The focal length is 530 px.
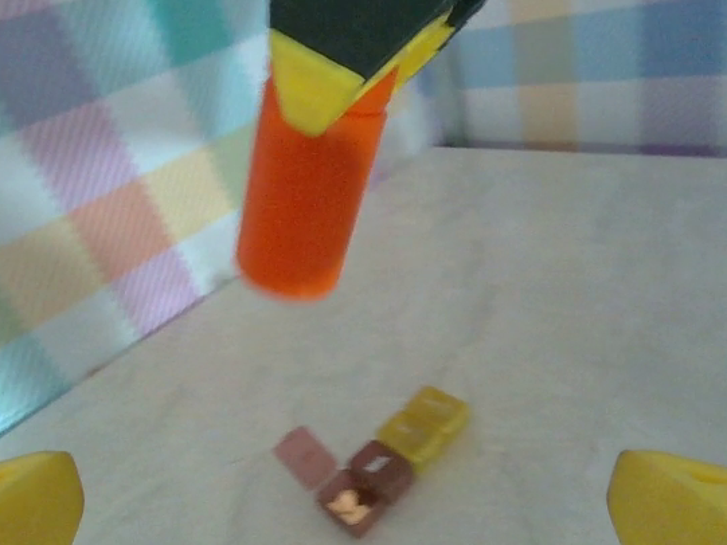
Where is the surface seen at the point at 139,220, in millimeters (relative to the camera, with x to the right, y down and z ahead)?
(-250, -58, 577)

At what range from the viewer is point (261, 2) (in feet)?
2.08

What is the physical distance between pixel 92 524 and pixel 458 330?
333mm

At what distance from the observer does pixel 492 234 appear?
0.60m

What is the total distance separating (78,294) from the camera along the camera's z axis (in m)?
0.55

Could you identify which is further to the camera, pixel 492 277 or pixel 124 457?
pixel 492 277

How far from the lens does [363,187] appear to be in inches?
8.70

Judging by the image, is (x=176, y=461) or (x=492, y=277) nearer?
(x=176, y=461)

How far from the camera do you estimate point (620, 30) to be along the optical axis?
0.67 m

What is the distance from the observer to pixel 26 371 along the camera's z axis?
0.52 metres

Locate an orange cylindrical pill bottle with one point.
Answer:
(308,185)

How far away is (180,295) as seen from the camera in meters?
0.63

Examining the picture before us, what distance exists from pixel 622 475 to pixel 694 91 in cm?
71.2

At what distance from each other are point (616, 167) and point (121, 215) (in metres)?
0.59

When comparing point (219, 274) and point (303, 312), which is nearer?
point (303, 312)

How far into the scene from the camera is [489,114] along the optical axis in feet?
2.84

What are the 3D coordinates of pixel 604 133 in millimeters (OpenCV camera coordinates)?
(337, -195, 753)

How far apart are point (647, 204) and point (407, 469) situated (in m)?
0.41
